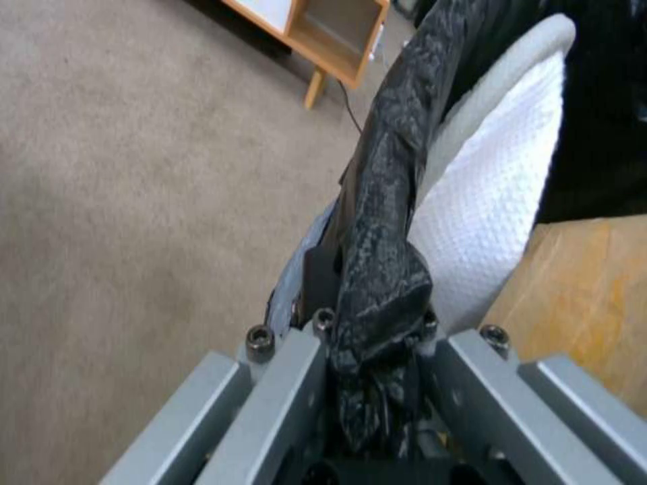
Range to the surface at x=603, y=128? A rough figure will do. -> 15 centimeters
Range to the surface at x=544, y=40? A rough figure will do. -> 11 centimeters
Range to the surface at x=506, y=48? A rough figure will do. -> 13 centimeters
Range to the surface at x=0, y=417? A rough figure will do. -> 43 centimeters
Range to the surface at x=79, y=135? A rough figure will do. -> 73 centimeters
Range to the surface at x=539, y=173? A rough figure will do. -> 12 centimeters
